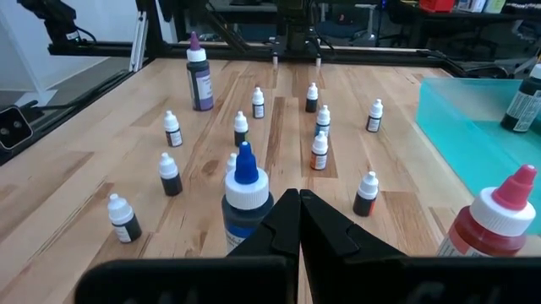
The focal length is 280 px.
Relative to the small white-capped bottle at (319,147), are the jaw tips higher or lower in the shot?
Lower.
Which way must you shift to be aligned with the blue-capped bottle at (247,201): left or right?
Left.
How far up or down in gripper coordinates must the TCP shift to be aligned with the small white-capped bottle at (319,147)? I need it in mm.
Down: 50 mm.
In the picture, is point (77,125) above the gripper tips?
Yes.
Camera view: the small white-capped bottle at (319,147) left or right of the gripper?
Right.
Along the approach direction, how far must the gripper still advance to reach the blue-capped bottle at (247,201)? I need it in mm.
50 mm.
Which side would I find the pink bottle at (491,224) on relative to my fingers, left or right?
Right.
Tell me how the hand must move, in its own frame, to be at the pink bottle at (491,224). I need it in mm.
Right: 113 mm, then down: 36 mm, then forward: 35 mm.
